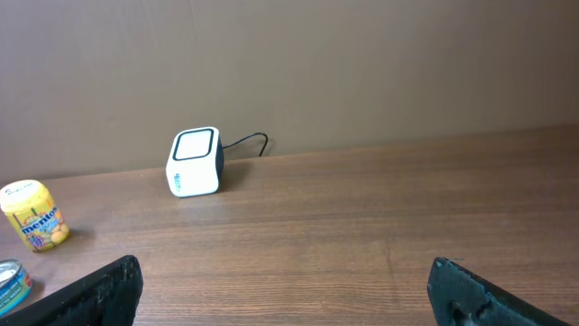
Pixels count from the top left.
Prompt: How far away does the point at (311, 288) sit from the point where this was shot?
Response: about 31.7 centimeters

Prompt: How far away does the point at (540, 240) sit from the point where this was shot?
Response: about 33.2 centimeters

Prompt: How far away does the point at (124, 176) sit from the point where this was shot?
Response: about 65.8 centimeters

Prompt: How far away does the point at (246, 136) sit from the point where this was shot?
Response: about 64.5 centimeters

